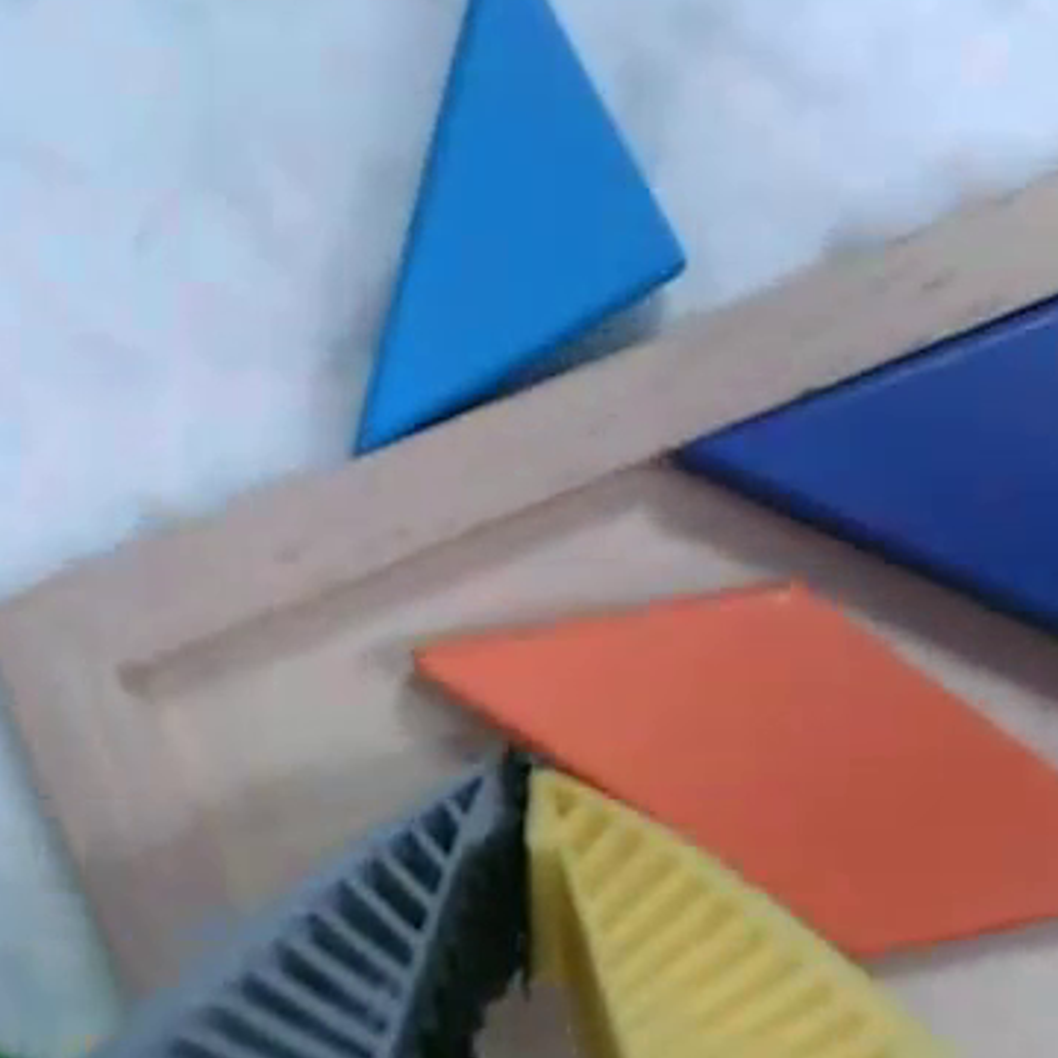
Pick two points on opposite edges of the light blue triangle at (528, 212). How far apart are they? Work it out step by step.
Actual size: about 2.4 cm
Edge pixels: (418, 183), (682, 253)
Apparent size = sqrt((682 - 418)^2 + (253 - 183)^2) = 273 px
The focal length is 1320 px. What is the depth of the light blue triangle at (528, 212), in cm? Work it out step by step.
Distance from the camera = focal length * actual size / apparent size = 1320 * 2.4 / 273 = 11.6 cm
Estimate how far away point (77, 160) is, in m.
0.12
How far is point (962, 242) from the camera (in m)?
0.12
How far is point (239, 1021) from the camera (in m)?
0.09
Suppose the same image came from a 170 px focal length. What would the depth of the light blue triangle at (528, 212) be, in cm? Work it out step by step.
Distance from the camera = focal length * actual size / apparent size = 170 * 2.4 / 273 = 1.5 cm
